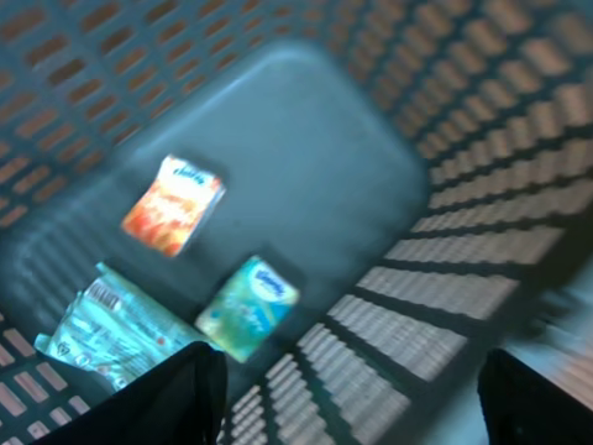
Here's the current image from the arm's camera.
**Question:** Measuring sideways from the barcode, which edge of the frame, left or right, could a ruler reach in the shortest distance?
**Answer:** Left.

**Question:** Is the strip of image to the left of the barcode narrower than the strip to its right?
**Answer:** Yes.

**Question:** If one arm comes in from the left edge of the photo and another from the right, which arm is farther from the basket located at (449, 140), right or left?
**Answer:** Left.

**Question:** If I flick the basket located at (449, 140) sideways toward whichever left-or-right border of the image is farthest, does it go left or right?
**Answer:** Left.

